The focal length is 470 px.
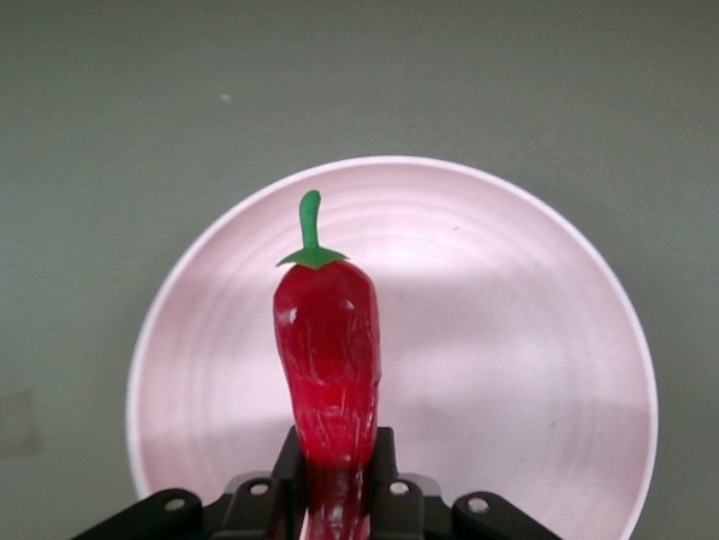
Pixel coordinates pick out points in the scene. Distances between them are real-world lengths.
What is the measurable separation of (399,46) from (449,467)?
6.98 inches

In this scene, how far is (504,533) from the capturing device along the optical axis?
9.8 centimetres

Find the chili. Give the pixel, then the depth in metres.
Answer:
[327,358], 0.123 metres

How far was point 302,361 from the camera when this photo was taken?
12.4 centimetres

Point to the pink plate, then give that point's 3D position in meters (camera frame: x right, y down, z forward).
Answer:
[522,346], at (0.067, 0.031, 0.188)

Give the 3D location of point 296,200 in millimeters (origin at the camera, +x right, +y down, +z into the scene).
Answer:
(-24, -26, 178)

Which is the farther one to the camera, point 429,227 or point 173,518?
point 429,227

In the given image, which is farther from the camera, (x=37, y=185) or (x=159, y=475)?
(x=37, y=185)

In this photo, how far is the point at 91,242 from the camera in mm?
203

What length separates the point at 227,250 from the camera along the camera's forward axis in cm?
17.9

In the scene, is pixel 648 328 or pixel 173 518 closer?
pixel 173 518

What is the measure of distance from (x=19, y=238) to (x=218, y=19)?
0.13m

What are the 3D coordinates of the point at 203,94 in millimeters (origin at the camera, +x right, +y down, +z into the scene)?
(-66, -75, 201)

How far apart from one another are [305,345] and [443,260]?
0.08 meters

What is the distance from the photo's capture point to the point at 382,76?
0.20 m

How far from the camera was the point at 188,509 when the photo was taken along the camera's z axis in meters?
0.11

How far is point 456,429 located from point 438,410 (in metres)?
0.01

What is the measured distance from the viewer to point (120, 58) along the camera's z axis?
0.663ft

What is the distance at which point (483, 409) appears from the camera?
190 millimetres
